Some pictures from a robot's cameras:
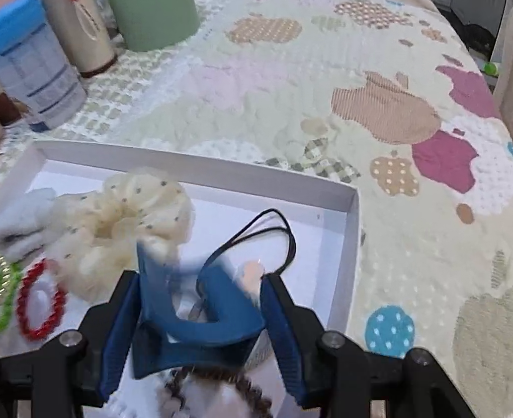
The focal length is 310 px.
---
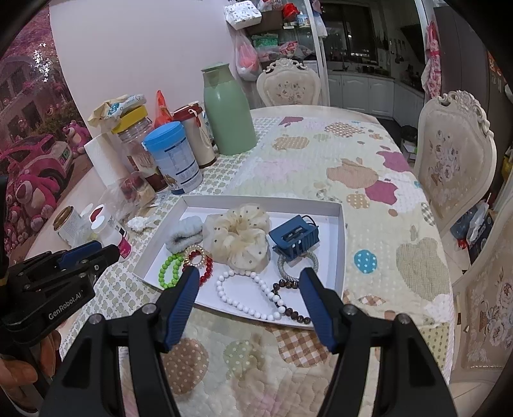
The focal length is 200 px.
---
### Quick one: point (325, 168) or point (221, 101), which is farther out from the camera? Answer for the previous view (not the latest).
Looking at point (221, 101) and point (325, 168), the one further back is point (221, 101).

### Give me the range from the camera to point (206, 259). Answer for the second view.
Point (206, 259) sits 32.1 centimeters from the camera.

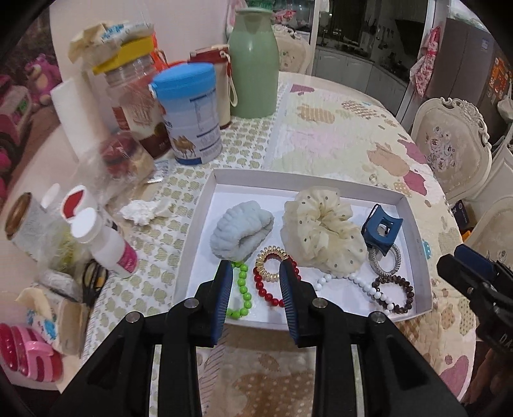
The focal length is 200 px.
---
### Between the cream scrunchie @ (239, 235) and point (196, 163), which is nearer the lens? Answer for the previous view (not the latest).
Between point (196, 163) and the cream scrunchie @ (239, 235), the one more in the foreground is the cream scrunchie @ (239, 235).

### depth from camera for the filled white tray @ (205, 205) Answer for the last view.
The scene depth at the filled white tray @ (205, 205) is 28.0 centimeters.

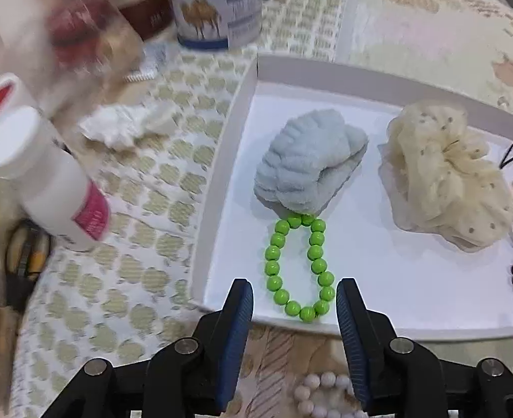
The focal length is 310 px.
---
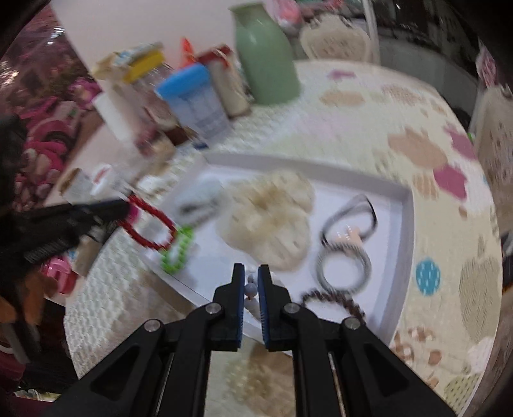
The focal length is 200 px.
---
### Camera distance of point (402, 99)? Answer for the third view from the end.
The photo places point (402, 99) at a depth of 143.3 centimeters.

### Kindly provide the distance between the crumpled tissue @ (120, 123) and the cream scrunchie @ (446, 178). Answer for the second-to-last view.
The direct distance between the crumpled tissue @ (120, 123) and the cream scrunchie @ (446, 178) works out to 24.9 centimeters.

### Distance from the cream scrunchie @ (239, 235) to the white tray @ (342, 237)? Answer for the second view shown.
Going straight from the white tray @ (342, 237) to the cream scrunchie @ (239, 235) covers 16.3 centimeters.

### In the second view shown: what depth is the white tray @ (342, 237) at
The depth of the white tray @ (342, 237) is 27.4 centimeters.

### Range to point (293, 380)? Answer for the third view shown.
Measured from the camera, point (293, 380) is 16.2 centimeters away.

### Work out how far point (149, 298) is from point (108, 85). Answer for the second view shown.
The direct distance between point (149, 298) and point (108, 85) works out to 65.2 centimeters.

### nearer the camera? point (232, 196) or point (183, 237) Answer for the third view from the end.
Depth-wise, of point (232, 196) and point (183, 237), the nearer is point (183, 237).

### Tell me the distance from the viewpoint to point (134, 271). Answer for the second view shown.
Point (134, 271) appears at a camera distance of 31.1 centimeters.

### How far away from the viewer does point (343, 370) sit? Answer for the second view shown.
Point (343, 370) lies at roughly 4.4 centimeters from the camera.

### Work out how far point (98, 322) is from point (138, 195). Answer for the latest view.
As the crow flies, point (98, 322) to point (138, 195) is 28.3 centimeters.

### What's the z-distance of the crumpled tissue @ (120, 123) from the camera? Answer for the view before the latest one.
From the lens, the crumpled tissue @ (120, 123) is about 22.2 centimeters away.

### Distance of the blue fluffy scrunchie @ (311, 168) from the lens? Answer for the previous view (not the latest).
The z-distance from the camera to the blue fluffy scrunchie @ (311, 168) is 17.7 centimeters.

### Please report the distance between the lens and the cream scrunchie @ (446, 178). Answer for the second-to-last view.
The camera is separated from the cream scrunchie @ (446, 178) by 18.7 centimeters.

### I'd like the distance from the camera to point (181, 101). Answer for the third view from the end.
The distance between the lens and point (181, 101) is 24.1 centimeters.

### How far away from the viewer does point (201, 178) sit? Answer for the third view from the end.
Point (201, 178) lies at roughly 32.9 centimeters from the camera.

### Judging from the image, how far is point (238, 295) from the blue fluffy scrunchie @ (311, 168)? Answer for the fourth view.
Point (238, 295) and the blue fluffy scrunchie @ (311, 168) sit about 9.5 centimeters from each other.

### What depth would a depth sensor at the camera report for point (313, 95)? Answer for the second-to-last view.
Along the camera's viewing axis, point (313, 95) is 26.3 centimeters out.

